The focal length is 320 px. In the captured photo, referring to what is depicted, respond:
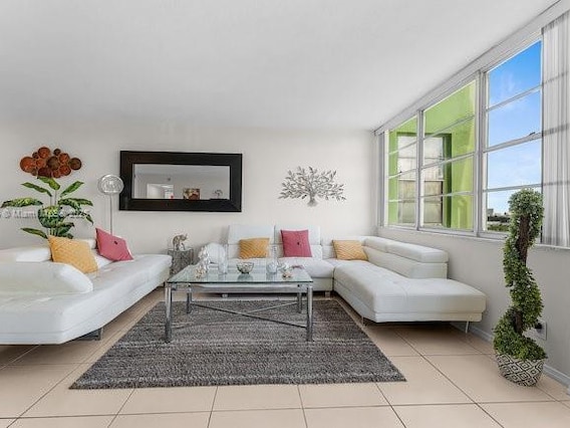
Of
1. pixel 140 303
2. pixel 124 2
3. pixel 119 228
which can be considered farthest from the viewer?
pixel 119 228

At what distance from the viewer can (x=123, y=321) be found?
3.13m

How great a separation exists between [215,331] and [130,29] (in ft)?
8.44

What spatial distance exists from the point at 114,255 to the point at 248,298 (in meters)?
1.85

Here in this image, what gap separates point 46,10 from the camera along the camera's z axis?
2.16m

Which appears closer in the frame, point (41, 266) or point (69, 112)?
point (41, 266)

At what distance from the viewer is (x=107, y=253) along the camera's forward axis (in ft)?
13.3

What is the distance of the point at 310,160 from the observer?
5.21 meters

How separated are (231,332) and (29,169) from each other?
14.0 feet

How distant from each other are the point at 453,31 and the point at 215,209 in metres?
3.72

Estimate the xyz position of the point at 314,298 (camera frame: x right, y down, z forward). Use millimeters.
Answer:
(373, 1082, 4088)

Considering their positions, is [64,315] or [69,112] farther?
[69,112]

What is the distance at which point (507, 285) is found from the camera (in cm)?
211

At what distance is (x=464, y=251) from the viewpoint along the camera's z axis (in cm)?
314

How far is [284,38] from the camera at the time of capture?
2.56 metres

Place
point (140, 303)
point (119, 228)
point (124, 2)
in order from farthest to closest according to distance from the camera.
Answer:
point (119, 228), point (140, 303), point (124, 2)

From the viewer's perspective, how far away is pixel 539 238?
236 cm

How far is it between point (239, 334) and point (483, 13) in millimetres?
3102

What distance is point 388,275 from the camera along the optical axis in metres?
3.39

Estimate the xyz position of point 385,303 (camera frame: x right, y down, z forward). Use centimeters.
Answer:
(84, 75, 271)

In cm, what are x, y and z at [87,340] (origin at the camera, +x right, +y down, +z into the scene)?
(-167, 107, 263)

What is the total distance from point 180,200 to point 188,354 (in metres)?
3.02
